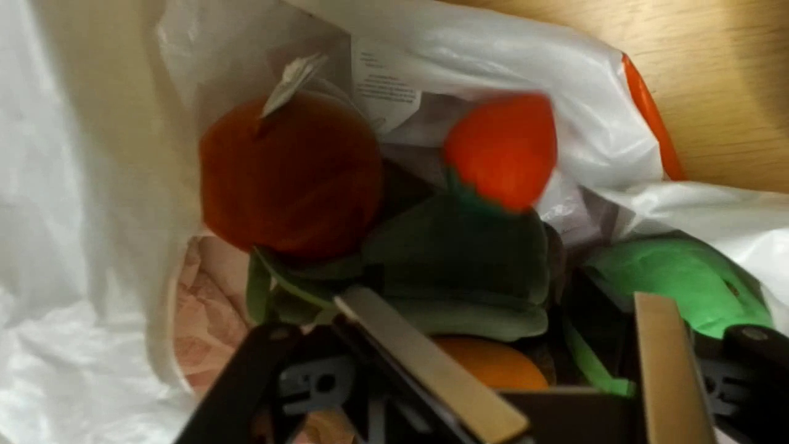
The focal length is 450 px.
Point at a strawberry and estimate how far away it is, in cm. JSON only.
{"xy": [505, 148], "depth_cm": 16.2}
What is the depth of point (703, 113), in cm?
20.0
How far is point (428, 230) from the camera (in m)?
0.173
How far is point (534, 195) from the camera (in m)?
0.172
